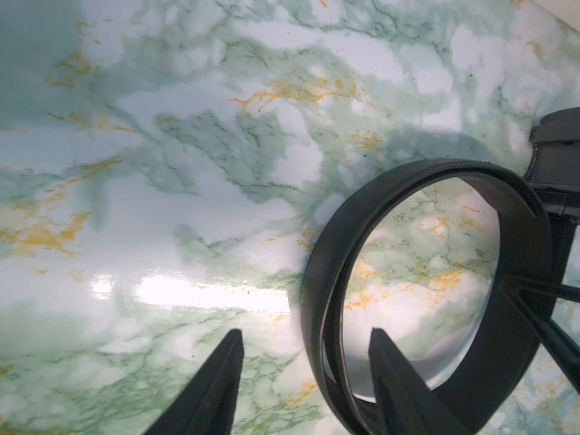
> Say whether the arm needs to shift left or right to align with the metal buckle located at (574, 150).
Hmm, right.
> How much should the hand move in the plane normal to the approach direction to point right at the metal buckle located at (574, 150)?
Shift 20.9 cm right and 4.0 cm up.
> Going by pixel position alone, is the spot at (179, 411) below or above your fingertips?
The spot at (179, 411) appears below the fingertips in the image.
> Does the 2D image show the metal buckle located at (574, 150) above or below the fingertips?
The metal buckle located at (574, 150) appears above the fingertips in the 2D image.
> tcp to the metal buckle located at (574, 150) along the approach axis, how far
12.0 cm in the pointing direction.
